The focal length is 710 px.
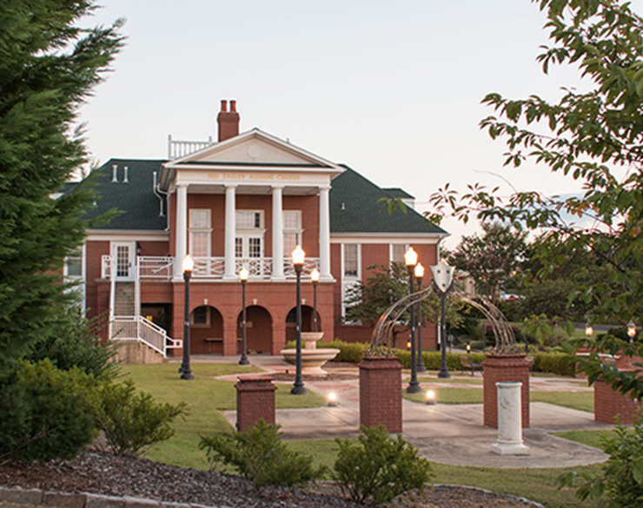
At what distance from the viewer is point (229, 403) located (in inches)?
653

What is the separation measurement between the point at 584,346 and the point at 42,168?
17.6 ft

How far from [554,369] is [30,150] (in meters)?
29.9

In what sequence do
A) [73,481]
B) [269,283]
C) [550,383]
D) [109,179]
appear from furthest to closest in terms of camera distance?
[109,179] > [269,283] > [550,383] > [73,481]

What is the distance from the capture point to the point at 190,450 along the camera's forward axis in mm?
10297

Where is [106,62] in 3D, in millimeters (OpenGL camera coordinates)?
(-2297, 2051, -7539)

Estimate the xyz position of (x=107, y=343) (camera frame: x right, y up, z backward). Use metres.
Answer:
(-3.53, -1.47, -11.62)

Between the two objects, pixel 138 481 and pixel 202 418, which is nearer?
pixel 138 481

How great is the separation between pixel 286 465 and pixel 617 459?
3.23m

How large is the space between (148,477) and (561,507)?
4296mm

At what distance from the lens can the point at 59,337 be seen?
11.0 meters

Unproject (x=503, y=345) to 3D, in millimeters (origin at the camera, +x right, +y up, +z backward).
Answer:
(3596, -1802, -13945)

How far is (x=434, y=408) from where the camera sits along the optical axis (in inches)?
653

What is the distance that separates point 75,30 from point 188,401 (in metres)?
10.4

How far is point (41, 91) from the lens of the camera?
7.19m

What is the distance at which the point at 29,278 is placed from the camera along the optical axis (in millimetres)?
6715

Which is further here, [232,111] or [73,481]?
[232,111]

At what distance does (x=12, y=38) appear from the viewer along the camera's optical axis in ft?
21.6

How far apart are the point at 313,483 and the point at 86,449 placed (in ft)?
8.56

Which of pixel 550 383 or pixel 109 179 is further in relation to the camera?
pixel 109 179

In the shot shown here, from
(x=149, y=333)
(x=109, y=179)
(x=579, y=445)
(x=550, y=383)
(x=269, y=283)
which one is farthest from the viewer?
(x=109, y=179)

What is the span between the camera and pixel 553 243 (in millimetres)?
5039

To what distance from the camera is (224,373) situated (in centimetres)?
2503
